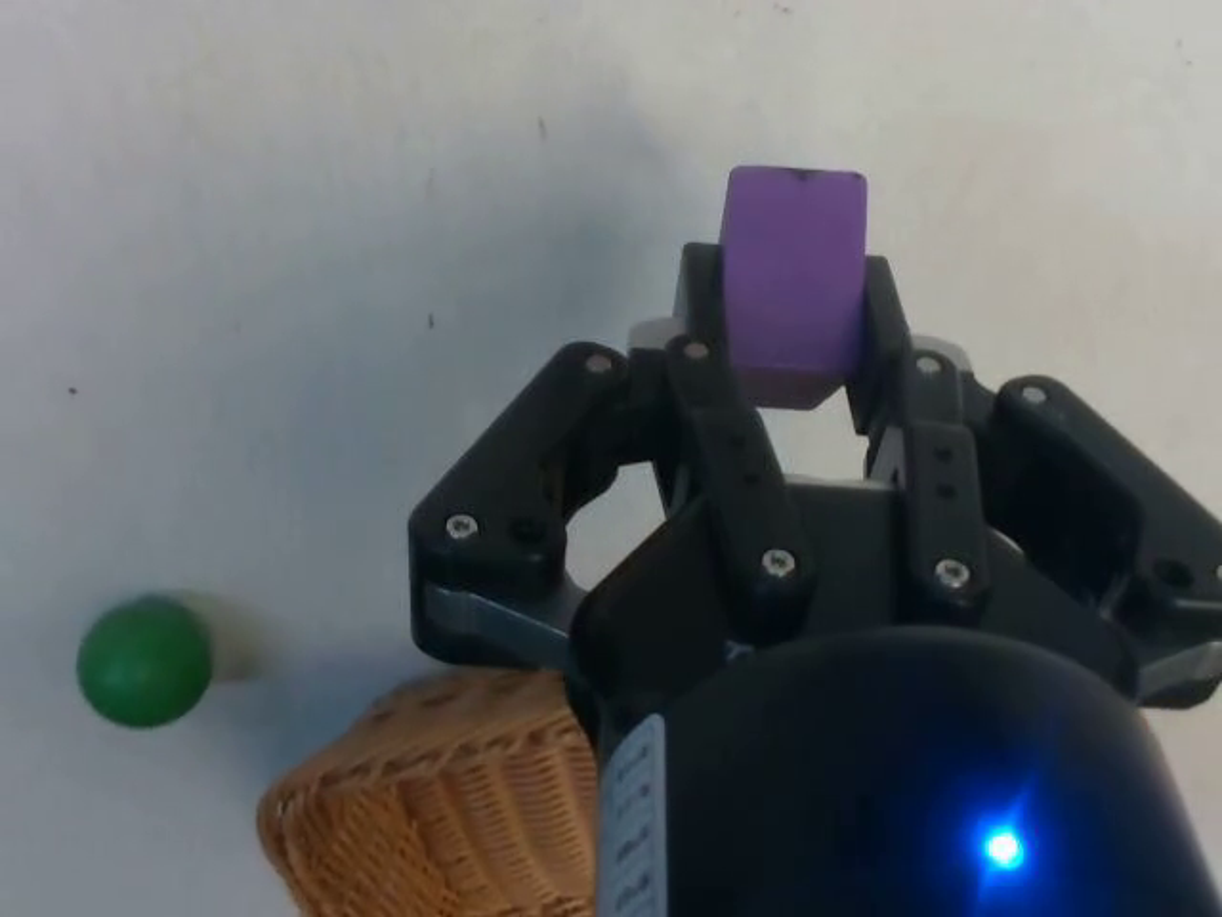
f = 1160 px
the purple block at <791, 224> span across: 1 in
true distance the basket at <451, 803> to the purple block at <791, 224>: 13 in
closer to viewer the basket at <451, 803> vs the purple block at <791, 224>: The purple block
